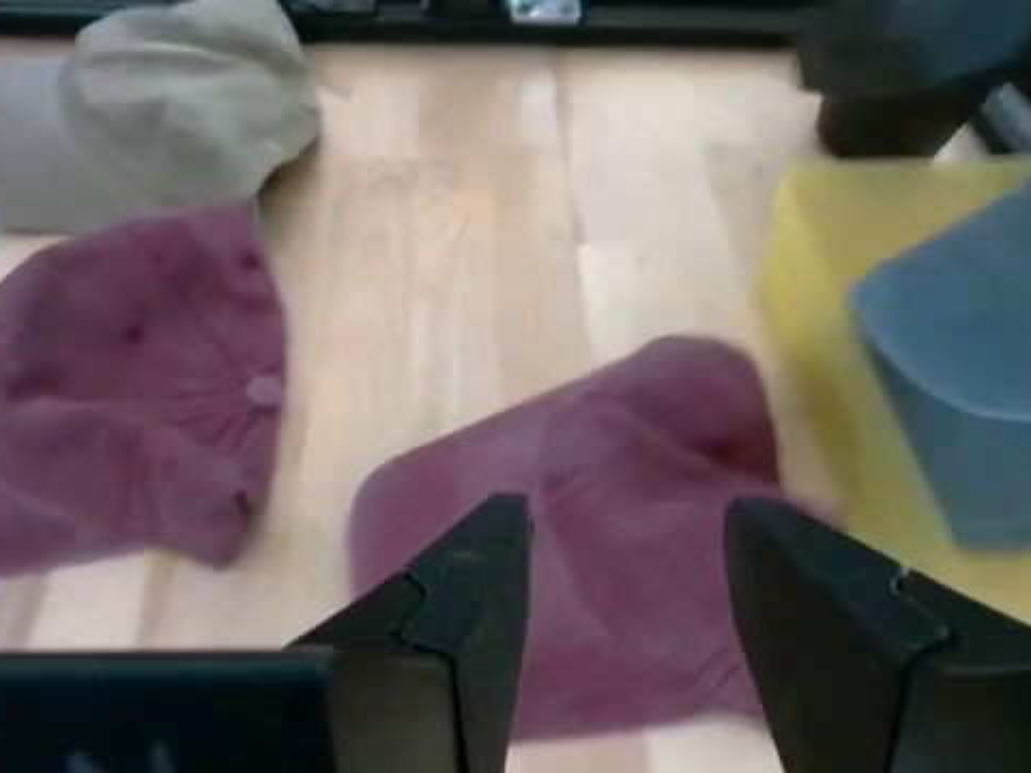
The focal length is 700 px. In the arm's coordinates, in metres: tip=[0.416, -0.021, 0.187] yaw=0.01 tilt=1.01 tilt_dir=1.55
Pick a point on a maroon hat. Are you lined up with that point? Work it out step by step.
Maroon hat: at (13, 490)
Where the gripper would land if lowered straight down: (569, 749)
Offset right in the image ~ -0.219 m
Offset up in the image ~ 0.082 m
Image right, in the arm's axes = (cos(yaw), sin(yaw)) = (cos(0.01), sin(0.01)) = (1.000, 0.010)
Image up, in the arm's axes = (-sin(yaw), cos(yaw)) = (-0.010, 1.000)
Move = offset right * image right + offset up * image up = -0.219 * (1.000, 0.010) + 0.082 * (-0.010, 1.000) = (-0.220, 0.080) m
Target = tip + move = (0.416, -0.021) + (-0.220, 0.080) = (0.196, 0.059) m
Length of the move = sqrt((-0.220)**2 + 0.080**2) = 0.234 m
Lined up (within 0.02 m)? 0.234 >= 0.02, so no
